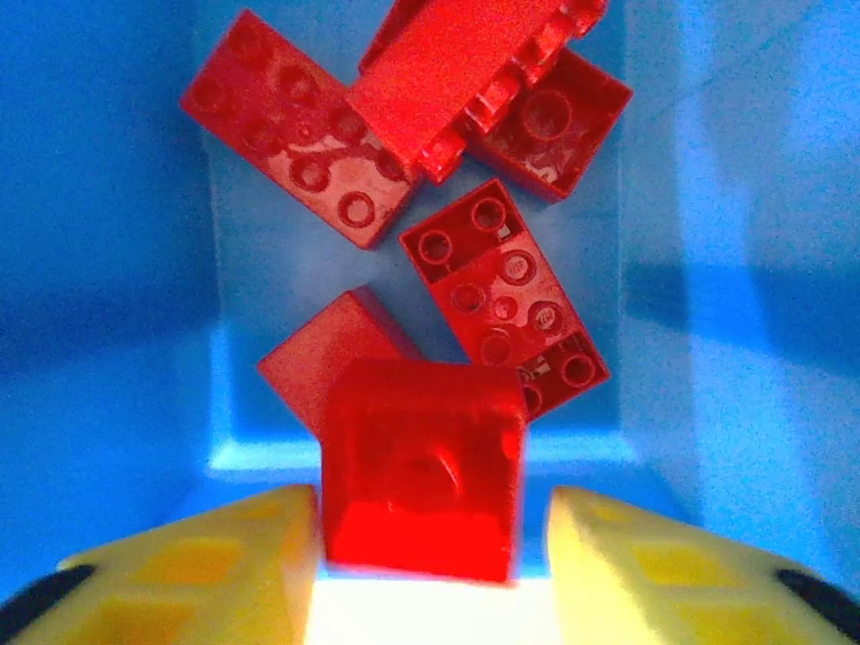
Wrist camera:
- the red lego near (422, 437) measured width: 3.0 centimetres
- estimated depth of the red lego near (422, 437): 7.9 centimetres
